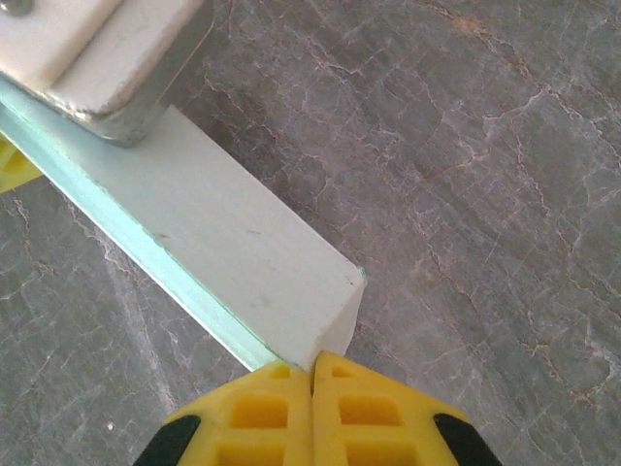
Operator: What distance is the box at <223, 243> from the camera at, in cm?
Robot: approximately 9.7 cm
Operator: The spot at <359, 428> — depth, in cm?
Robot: approximately 6.1 cm
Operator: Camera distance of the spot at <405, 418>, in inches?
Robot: approximately 2.5 in
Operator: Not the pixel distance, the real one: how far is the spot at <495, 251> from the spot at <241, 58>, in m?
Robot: approximately 0.189 m
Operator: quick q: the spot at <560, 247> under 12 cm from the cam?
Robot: no
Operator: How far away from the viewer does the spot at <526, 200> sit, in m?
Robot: approximately 0.213 m
